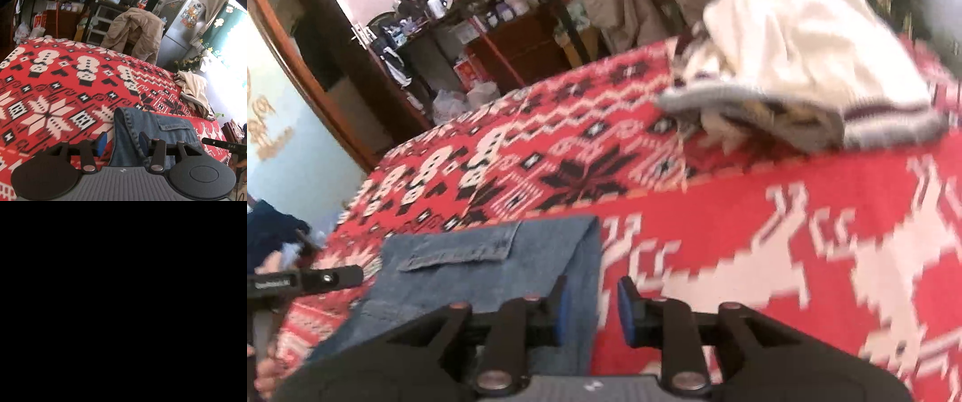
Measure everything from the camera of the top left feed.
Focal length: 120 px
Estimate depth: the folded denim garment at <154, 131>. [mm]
208 millimeters.
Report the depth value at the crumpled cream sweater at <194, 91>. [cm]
44.0 centimeters.
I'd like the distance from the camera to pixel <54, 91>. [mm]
201 millimeters.
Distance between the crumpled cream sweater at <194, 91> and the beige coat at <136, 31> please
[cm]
78.3 centimeters.
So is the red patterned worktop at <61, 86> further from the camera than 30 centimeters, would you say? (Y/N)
N.
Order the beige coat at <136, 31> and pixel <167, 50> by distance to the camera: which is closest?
The beige coat at <136, 31>.
